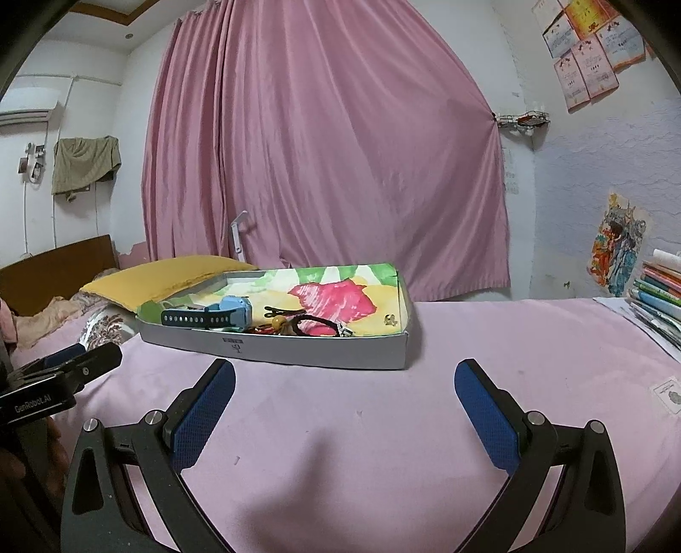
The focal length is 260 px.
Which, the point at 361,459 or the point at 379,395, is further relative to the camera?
the point at 379,395

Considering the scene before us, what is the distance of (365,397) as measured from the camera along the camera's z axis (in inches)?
7.55

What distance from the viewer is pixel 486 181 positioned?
114.5 cm

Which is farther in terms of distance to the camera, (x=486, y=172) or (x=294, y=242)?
(x=294, y=242)

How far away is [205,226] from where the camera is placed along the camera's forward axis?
1.517 metres

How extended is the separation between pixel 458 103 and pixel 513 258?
91.4cm

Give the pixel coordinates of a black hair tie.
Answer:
[317, 326]

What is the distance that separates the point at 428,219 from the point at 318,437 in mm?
1277

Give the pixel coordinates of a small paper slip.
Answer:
(670, 394)

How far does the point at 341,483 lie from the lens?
11.8 cm

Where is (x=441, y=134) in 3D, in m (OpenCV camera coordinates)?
(0.507, -0.783, 1.108)

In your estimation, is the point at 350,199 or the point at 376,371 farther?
the point at 350,199

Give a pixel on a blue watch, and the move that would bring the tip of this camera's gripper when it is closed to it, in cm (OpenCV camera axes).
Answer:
(213,317), offset (-13.5, -0.5, 11.9)

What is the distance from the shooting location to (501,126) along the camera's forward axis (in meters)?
1.054

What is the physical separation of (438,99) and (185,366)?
4.926ft

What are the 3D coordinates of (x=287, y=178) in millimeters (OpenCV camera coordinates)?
(-303, -607, 1350)

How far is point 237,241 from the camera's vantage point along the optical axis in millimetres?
1464

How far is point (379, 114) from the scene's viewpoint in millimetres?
1135

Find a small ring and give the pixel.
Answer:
(390, 319)

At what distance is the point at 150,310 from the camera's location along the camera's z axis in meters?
0.300

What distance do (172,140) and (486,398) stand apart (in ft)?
6.947
